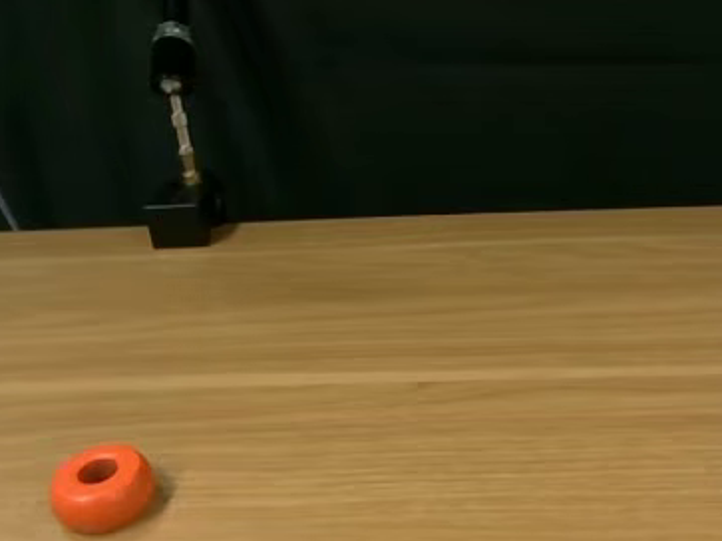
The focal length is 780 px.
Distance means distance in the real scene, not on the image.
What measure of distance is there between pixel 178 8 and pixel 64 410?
0.35 m

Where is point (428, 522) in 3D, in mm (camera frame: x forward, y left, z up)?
(315, -28, -106)

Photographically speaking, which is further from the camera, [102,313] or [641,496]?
[102,313]

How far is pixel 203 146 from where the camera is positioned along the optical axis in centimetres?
74.4

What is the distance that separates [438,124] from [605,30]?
0.16 meters

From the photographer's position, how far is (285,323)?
0.48 meters

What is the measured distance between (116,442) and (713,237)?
1.369 ft

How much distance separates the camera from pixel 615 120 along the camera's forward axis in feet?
2.19

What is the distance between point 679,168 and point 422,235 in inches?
10.20

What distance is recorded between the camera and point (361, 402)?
398mm

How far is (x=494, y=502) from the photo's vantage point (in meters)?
0.32

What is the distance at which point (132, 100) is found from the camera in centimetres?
71.9

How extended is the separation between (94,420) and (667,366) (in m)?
0.30

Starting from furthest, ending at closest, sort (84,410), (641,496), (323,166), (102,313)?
(323,166) > (102,313) > (84,410) > (641,496)

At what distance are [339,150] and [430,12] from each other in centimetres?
14.5

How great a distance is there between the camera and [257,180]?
0.75 meters

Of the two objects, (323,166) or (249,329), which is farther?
(323,166)

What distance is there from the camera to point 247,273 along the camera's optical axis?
0.55 metres

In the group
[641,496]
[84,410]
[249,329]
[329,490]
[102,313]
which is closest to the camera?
[641,496]

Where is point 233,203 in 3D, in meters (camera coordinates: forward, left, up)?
(0.765, 0.122, 0.063)

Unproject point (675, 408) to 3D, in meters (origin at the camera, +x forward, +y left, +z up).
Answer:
(0.368, -0.155, -0.068)

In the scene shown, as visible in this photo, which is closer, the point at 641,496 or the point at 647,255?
the point at 641,496

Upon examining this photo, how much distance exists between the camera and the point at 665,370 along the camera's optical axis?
1.305 ft
